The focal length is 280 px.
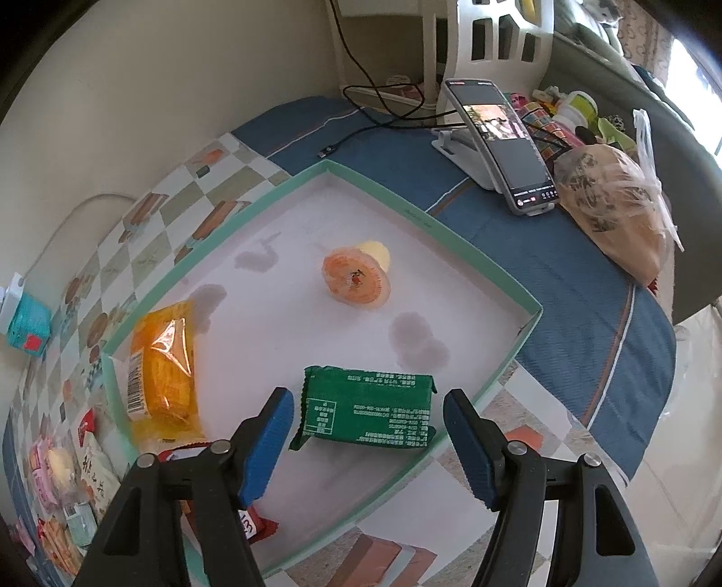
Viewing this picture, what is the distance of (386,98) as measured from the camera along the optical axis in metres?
0.353

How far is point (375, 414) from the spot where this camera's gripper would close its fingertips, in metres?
0.019

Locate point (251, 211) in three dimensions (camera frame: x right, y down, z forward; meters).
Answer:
(-0.102, -0.096, 0.220)

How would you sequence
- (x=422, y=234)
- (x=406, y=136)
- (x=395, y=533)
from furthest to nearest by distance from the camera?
(x=406, y=136) > (x=422, y=234) > (x=395, y=533)

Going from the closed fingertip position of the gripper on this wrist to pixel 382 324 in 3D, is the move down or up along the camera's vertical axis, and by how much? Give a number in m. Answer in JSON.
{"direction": "up", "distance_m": 0.032}

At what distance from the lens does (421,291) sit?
0.198 metres

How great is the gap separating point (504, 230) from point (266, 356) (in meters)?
0.227

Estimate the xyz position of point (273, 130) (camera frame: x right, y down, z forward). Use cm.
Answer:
(-14.0, -28.5, 33.4)

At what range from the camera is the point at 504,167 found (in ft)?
0.685

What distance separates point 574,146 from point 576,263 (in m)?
0.180

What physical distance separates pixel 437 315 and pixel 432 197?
0.127m

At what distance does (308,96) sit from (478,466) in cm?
58.2

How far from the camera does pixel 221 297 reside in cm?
21.2

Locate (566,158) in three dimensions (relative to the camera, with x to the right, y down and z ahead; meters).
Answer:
(0.233, -0.186, 0.217)

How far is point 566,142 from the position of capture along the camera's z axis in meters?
0.220

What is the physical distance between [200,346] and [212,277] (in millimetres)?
65

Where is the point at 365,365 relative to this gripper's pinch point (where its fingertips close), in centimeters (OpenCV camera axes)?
(-0.1, -0.6, 5.0)

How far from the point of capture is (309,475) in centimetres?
15.2

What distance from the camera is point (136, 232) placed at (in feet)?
0.912

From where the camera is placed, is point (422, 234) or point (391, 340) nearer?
point (391, 340)

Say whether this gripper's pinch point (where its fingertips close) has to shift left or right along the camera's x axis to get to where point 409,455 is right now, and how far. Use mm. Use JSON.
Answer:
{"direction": "right", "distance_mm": 26}

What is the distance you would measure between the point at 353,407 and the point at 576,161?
0.326m

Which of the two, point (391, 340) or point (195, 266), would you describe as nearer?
point (391, 340)

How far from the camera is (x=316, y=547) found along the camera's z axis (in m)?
0.132

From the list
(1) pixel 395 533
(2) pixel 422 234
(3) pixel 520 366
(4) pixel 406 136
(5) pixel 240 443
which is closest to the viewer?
(5) pixel 240 443

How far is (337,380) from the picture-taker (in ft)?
0.495

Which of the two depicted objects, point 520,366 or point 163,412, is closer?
point 163,412
